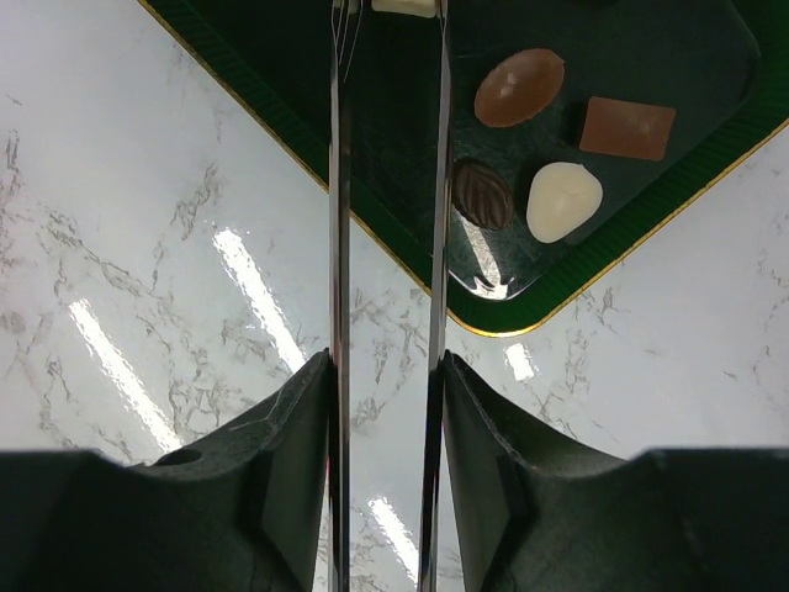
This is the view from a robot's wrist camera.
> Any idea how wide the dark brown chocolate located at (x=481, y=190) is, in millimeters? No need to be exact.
25 mm
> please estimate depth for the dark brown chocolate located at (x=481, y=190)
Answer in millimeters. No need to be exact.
207 mm
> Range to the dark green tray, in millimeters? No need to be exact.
200 mm
